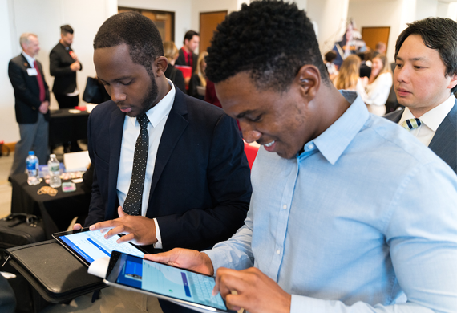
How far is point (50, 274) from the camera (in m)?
1.12
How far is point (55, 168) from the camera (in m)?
2.70
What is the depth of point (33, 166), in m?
2.78
